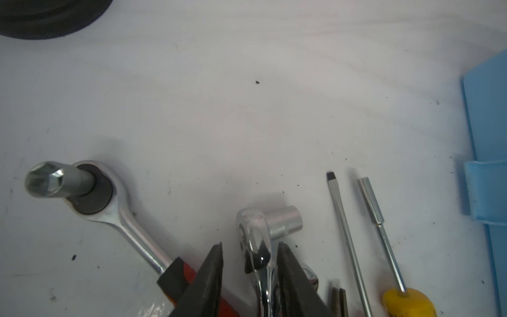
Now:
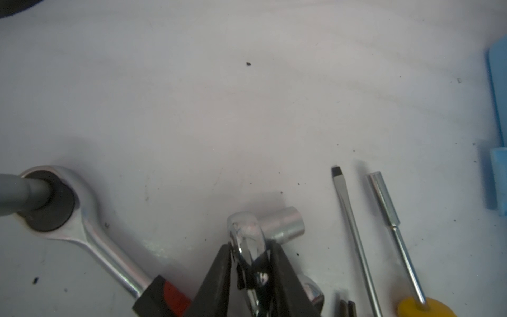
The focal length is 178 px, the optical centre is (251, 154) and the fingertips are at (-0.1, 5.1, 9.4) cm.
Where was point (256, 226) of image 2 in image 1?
[262, 219]
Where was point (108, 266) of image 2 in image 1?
[138, 246]
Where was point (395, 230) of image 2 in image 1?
[380, 227]
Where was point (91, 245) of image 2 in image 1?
[124, 228]
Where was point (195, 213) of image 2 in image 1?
[209, 207]
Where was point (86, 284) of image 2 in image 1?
[117, 262]
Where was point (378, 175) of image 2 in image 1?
[366, 180]
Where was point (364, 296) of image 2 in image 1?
[353, 285]
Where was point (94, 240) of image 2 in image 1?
[127, 224]
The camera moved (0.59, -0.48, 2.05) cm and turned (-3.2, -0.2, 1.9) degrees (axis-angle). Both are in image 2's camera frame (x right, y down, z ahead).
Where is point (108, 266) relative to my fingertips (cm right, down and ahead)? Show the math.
Same point in image 1: (138, 246)
Lens distortion: small
Without the rotation = (138, 246) rotated by (3.2, 0.2, -1.9) degrees = (145, 237)
Disparity in x = 145 - 108 = 37 px
Pixels from centre = 145 - 251 = -106 px
Depth = (focal length * move right - pixels from centre * move ahead) / disparity = (178 * 0.59 - (-106) * 2.05) / 37 = (105.02 - (-217.3)) / 37 = 322.32 / 37 = 8.7 cm
Right of the camera ~ -7.0 cm
Down from the camera ~ 5.2 cm
Offset = (right, down, depth) - fingertips = (-7.0, 5.2, 8.7) - (-0.1, 5.1, 9.4) = (-6.9, 0.1, -0.7) cm
If I closed now, would that point be between the fingertips? no
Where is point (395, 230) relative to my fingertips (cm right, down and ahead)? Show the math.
Same point in image 1: (380, 227)
Lens distortion: small, but non-square pixels can throw off triangulation
Depth by eye ~ 11.0 cm
Right of the camera ~ 9.0 cm
Down from the camera ~ 4.4 cm
Offset = (right, down, depth) - fingertips = (9.0, 4.4, 11.0) - (-0.1, 5.1, 9.4) = (9.1, -0.7, 1.6) cm
If I closed now, would that point be between the fingertips? no
